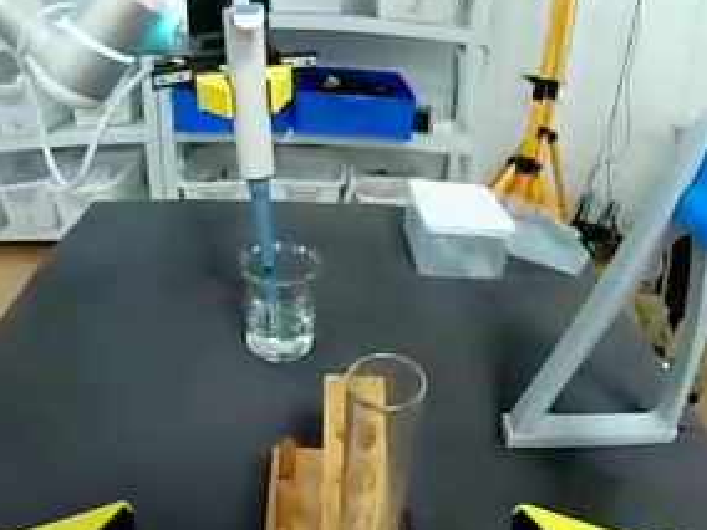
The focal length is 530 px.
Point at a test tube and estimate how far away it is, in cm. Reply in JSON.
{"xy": [384, 386], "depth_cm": 13.5}
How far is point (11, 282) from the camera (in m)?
1.853
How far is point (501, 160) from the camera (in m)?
2.296
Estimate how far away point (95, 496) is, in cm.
32.3
